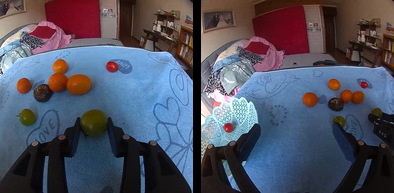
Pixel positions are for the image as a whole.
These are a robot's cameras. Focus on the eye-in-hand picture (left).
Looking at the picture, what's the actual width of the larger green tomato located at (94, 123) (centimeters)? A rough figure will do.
Approximately 3 centimeters.
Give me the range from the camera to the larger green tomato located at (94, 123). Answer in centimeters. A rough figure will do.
That's 10 centimeters.
